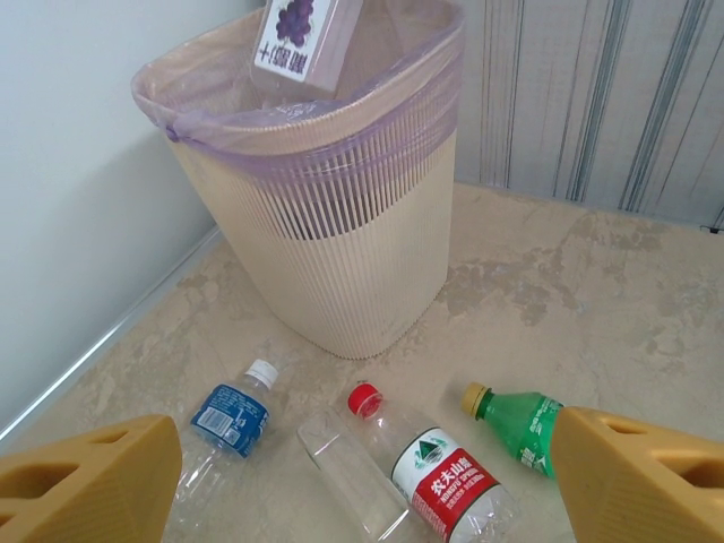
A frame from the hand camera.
(1) The bottle seen at column 450, row 491 is the target. How far do I shift sideways and vertically to align?
Solution: 2.7 inches right, 8.7 inches down.
(2) Is the bin seen at column 328, row 195 right of the gripper or left of it?
Solution: Left.
(3) What's the approach-axis offset to the bottle seen at column 450, row 491 from the fingertips?
Solution: ~6.0 inches.
